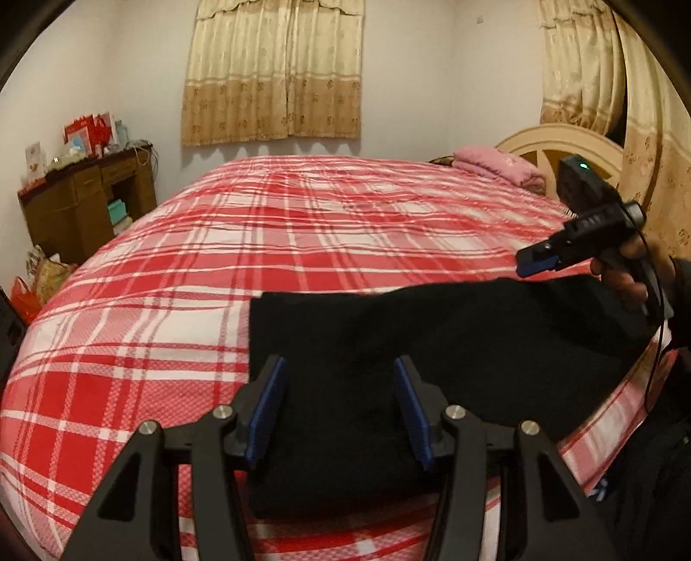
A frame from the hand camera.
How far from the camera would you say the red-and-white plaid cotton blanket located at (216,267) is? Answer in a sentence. From the viewpoint of this photo, the red-and-white plaid cotton blanket located at (216,267) is 22.3 cm away.
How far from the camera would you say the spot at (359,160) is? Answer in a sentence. From the viewpoint of this photo, the spot at (359,160) is 115.0 cm away.
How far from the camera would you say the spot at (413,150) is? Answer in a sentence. From the viewpoint of this photo, the spot at (413,150) is 214.9 cm away.
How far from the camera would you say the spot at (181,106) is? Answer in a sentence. From the viewpoint of this photo, the spot at (181,106) is 149.3 cm away.
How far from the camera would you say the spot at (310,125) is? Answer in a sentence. From the viewpoint of this photo, the spot at (310,125) is 183.4 cm away.
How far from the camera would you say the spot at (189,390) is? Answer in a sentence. From the viewpoint of this photo, the spot at (189,390) is 11.6 cm away.
